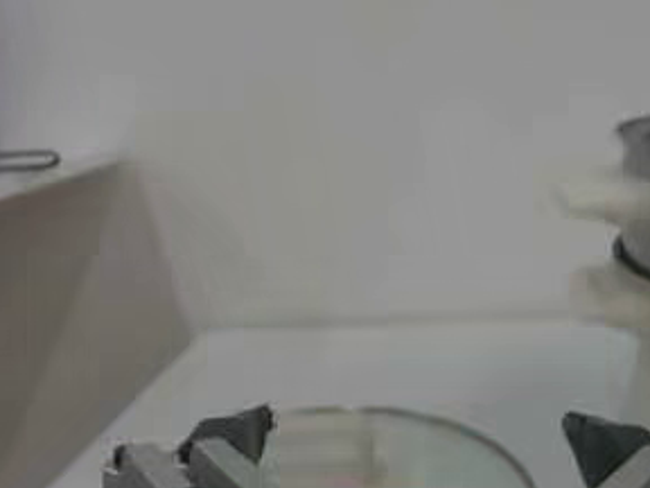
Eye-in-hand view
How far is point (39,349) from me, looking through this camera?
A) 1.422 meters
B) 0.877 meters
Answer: B)
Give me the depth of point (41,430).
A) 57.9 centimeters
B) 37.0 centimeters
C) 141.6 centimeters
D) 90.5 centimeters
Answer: D)
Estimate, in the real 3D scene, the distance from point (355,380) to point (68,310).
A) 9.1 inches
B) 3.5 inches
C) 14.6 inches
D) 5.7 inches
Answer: C)
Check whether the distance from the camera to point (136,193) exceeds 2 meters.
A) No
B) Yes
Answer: A)
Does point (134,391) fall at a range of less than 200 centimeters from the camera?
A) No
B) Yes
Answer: B)
